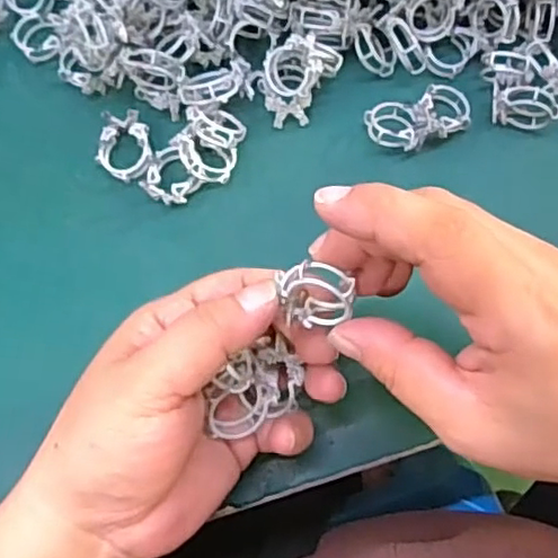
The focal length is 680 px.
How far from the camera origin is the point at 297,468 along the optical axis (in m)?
0.30

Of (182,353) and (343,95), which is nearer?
(182,353)

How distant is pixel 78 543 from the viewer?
23.4cm

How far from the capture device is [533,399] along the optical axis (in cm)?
19.0

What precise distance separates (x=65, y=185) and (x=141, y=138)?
0.146 feet

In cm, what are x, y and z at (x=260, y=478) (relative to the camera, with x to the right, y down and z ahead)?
(-0.6, 8.6, 29.9)

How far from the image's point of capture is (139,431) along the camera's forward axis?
221 mm

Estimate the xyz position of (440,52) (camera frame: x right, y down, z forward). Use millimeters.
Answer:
(86, -121, 347)

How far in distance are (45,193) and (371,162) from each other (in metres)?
0.16

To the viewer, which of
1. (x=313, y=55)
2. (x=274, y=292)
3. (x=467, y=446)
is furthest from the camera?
(x=313, y=55)

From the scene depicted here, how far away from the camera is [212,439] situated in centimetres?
26.5

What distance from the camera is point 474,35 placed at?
0.33m

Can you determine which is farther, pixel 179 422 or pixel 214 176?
pixel 214 176

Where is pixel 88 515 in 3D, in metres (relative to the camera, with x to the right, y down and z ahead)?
(-0.060, 0.076, 0.231)

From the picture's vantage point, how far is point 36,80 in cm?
36.9

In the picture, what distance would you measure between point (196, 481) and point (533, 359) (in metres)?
0.13

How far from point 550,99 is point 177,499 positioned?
242 mm

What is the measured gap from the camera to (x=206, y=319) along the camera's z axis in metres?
0.23

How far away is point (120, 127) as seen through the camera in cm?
34.4

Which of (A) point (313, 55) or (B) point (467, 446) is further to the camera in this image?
(A) point (313, 55)

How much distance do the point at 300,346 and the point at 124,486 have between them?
0.08 metres

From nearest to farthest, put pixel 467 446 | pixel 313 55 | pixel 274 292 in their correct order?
1. pixel 467 446
2. pixel 274 292
3. pixel 313 55
